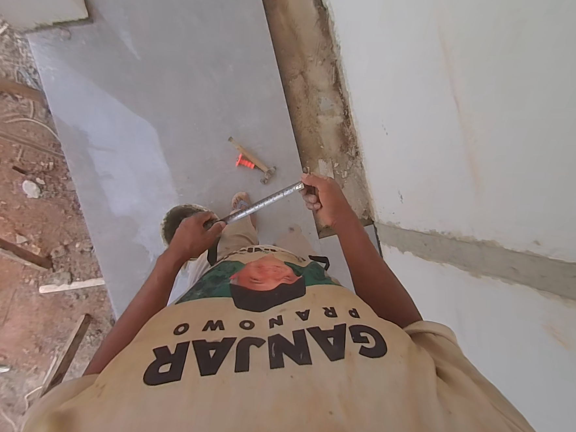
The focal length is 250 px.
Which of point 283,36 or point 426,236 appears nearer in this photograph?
point 426,236

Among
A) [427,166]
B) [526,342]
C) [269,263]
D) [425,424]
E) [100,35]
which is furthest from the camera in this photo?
[100,35]

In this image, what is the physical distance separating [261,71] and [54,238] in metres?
1.629

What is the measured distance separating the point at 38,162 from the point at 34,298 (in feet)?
2.824

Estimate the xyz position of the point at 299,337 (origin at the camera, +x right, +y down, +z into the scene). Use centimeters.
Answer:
(1.0, 11.0, 22.4)

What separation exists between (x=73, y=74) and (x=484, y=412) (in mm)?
1897

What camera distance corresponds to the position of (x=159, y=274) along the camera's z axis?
466 mm

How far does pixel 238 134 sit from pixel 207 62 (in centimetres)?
43.7

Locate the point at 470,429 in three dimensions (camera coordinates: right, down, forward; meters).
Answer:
(0.128, 0.149, 0.173)

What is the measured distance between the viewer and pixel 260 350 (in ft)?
0.695

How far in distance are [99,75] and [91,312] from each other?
1428 millimetres

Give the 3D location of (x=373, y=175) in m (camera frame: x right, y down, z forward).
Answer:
(0.489, -0.234, 1.409)

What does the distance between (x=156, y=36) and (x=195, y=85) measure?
300 millimetres

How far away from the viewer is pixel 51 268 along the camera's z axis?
1.561 m

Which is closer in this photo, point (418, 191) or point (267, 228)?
point (418, 191)

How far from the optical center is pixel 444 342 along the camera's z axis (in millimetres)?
304

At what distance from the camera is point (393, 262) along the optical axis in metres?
1.414

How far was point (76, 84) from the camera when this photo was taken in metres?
1.294

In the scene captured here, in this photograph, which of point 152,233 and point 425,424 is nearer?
point 425,424

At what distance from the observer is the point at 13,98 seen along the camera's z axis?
4.675 ft

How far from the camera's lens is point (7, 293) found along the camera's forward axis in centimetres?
156.1

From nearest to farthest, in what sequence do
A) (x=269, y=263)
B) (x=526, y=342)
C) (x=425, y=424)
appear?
1. (x=425, y=424)
2. (x=269, y=263)
3. (x=526, y=342)

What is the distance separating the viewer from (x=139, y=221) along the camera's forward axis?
4.437ft
